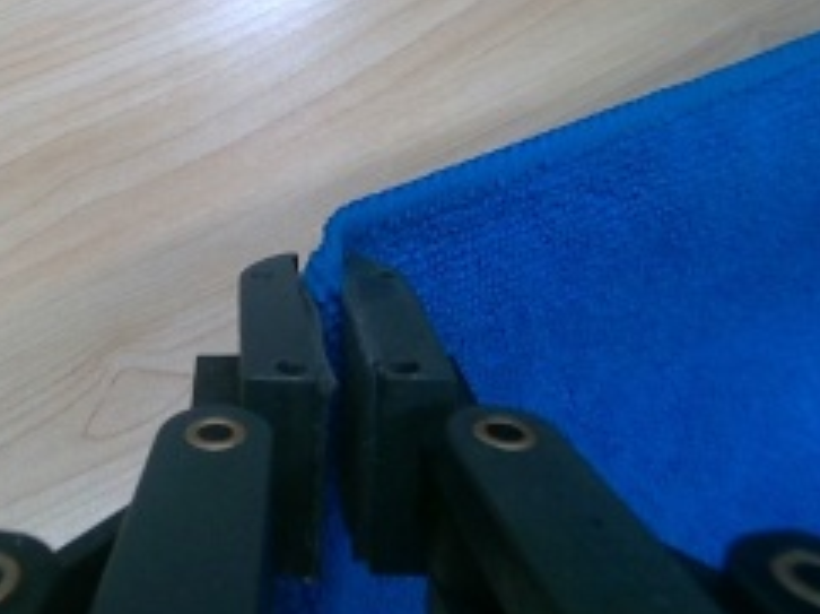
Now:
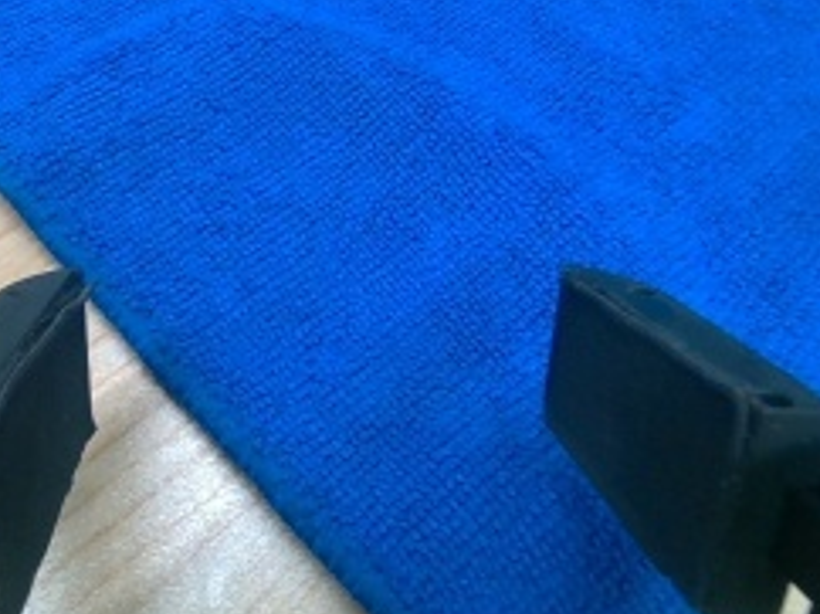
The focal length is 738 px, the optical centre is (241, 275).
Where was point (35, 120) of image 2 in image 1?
out of view
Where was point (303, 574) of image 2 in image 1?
out of view
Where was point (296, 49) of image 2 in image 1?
out of view
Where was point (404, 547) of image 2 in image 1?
out of view
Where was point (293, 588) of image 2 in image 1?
out of view
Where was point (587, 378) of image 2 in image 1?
on the gripper
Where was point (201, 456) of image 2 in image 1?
out of view
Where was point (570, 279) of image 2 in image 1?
on the gripper
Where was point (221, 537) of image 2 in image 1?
out of view
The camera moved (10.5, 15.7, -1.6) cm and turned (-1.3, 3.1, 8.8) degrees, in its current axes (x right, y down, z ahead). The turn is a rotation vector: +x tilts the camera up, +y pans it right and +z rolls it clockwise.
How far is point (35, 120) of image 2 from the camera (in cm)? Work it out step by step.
Match in image 1: out of view, so can't triangulate
Depth ≈ 14.5 cm
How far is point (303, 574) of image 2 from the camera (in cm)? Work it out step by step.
Match in image 1: out of view, so can't triangulate
Depth ≈ 10.6 cm
